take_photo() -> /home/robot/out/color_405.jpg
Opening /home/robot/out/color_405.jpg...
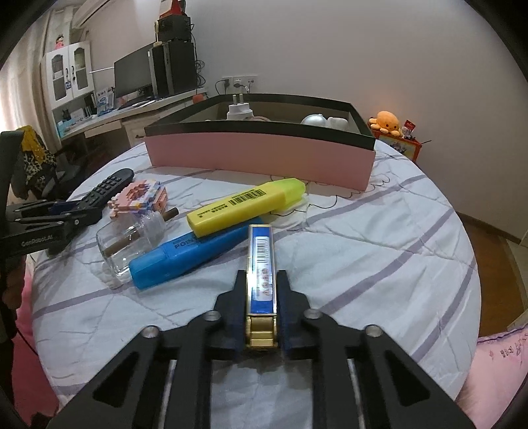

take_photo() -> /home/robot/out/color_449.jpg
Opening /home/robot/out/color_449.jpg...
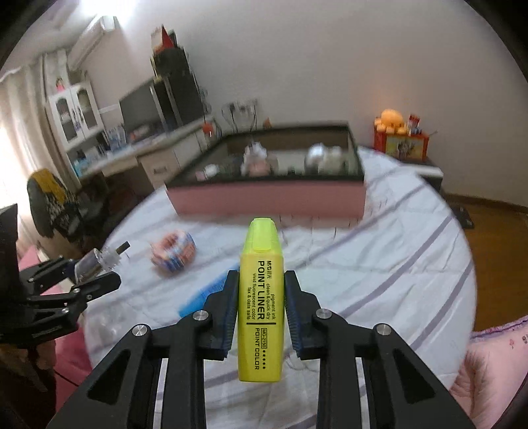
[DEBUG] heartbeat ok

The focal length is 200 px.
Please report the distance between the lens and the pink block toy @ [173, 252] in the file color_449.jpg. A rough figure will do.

It's about 210 millimeters away.

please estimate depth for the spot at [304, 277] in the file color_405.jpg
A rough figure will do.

It's 121 millimeters away.

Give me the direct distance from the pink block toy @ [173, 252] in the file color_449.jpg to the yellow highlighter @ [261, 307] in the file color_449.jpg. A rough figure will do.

Estimated: 148 millimeters.

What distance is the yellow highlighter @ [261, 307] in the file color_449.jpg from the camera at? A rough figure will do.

About 97 millimeters.

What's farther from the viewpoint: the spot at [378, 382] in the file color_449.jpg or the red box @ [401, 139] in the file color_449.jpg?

The red box @ [401, 139] in the file color_449.jpg is further.

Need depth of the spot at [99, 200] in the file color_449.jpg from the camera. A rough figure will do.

Close to 1566 millimeters.

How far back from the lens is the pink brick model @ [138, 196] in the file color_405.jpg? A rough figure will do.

157 millimeters from the camera.

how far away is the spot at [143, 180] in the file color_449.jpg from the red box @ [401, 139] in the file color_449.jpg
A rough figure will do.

I'd say 2414 millimeters.

